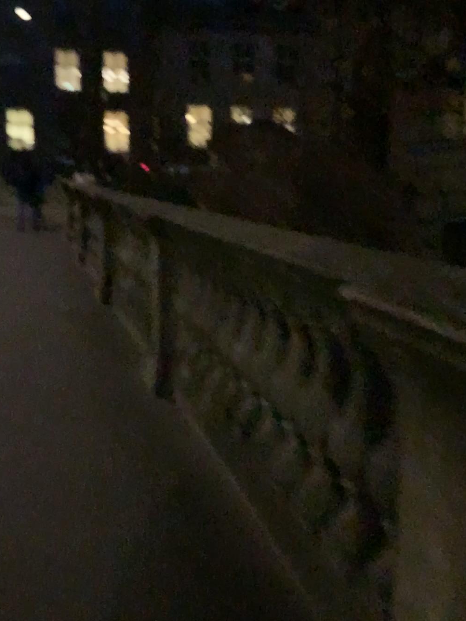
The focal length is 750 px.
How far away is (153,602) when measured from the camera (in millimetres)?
2305

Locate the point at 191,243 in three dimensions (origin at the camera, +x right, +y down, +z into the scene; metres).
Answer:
(-0.21, -0.34, 3.79)

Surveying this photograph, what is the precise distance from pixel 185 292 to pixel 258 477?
146 centimetres

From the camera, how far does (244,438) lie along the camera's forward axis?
3.16 m

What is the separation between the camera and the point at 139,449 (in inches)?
141

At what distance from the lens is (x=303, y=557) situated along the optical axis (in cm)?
239

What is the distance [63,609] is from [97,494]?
2.72ft

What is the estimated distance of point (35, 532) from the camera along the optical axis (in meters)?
2.74

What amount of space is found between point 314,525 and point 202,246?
1.61 meters

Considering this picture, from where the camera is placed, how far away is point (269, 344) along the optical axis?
2.94 meters

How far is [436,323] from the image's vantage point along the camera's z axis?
1.24 metres

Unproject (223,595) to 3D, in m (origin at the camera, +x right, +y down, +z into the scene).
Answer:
(-0.03, 0.90, 2.35)

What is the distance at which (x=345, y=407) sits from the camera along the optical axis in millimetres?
2275

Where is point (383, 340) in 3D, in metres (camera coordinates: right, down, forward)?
(0.34, 0.07, 1.73)

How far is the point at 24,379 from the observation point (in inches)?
187
